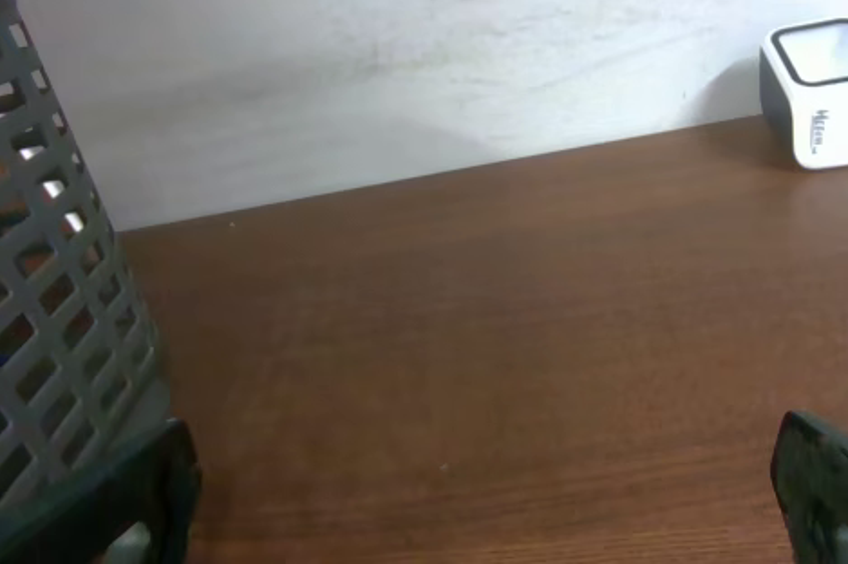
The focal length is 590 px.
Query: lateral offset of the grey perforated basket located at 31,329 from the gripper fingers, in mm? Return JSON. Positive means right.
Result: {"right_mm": -227}
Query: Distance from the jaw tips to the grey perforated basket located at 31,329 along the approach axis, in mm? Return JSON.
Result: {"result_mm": 167}
